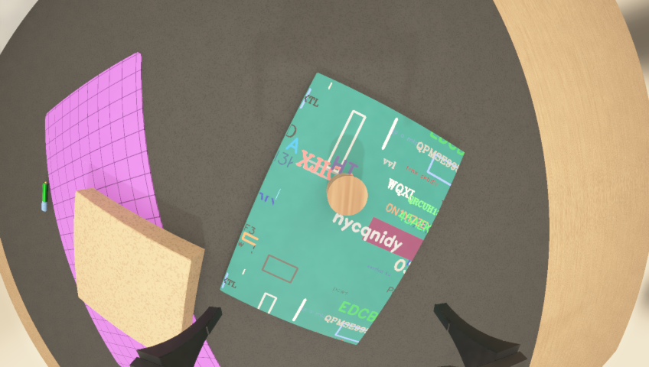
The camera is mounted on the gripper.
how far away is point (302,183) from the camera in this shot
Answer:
20.3 cm
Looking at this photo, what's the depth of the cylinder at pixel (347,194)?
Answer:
17.4 cm
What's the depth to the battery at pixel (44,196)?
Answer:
20.1 cm
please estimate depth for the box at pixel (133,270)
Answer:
18.7 cm
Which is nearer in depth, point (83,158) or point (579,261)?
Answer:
point (83,158)
